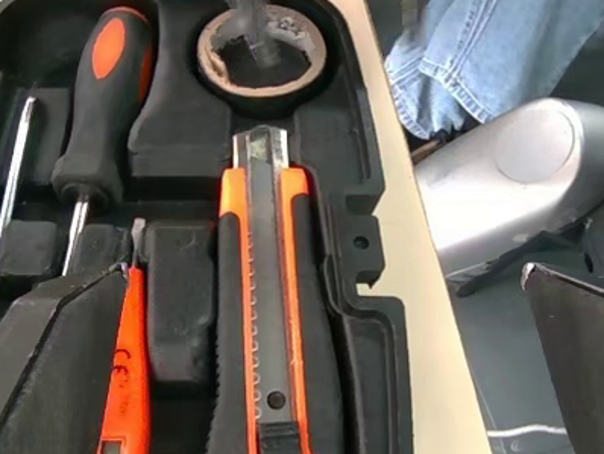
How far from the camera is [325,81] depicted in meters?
0.226

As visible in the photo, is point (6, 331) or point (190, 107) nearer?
point (6, 331)

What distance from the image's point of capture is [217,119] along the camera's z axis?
0.696 feet

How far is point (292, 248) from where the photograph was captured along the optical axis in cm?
18.1

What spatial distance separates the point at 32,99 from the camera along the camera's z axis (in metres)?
0.215

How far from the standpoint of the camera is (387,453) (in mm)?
151

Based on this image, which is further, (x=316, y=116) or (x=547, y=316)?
(x=316, y=116)

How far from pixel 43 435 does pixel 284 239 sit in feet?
0.393

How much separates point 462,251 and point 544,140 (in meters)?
0.098

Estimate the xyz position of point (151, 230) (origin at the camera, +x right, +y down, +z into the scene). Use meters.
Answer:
(-0.047, 0.001, 0.186)

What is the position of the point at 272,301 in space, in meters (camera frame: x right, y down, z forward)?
(-0.009, 0.021, 0.171)

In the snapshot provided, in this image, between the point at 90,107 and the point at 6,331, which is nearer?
the point at 6,331

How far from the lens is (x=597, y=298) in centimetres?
8.3

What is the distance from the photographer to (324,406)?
158 millimetres

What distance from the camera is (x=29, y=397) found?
0.064 m

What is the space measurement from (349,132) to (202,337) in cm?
8.9

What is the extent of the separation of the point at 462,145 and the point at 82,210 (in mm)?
312

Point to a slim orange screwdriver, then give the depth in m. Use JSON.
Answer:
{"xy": [116, 451], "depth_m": 0.150}

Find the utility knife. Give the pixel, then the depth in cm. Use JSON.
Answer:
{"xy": [273, 374], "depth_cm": 15.9}
